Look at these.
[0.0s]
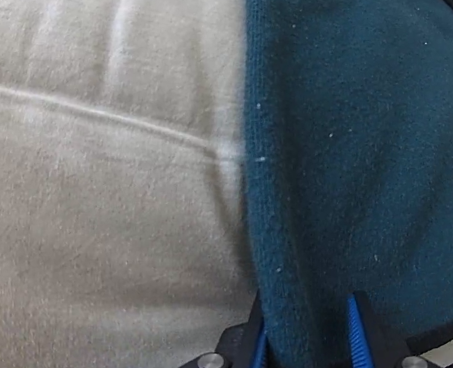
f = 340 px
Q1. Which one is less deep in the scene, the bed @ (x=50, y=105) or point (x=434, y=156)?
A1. the bed @ (x=50, y=105)

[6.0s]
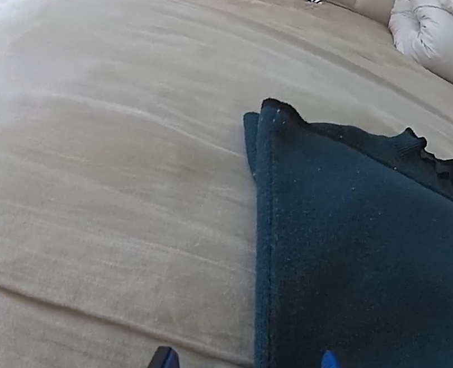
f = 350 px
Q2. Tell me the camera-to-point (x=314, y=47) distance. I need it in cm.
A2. ~57.8 centimeters

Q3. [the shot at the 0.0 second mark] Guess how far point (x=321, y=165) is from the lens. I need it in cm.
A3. ~12.7 centimeters

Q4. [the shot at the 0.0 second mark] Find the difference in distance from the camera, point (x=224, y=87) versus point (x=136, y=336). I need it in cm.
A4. ~3.6 centimeters

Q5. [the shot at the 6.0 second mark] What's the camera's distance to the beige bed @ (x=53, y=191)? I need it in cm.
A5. ~17.2 centimeters

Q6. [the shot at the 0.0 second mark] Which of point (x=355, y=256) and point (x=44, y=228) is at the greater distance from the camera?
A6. point (x=355, y=256)

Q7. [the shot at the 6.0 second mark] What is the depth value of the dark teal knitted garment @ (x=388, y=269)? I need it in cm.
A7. ~19.0 centimeters

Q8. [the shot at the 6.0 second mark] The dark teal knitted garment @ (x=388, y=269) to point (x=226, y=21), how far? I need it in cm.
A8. ~48.1 centimeters

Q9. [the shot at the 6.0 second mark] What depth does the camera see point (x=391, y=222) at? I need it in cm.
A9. ~22.0 centimeters

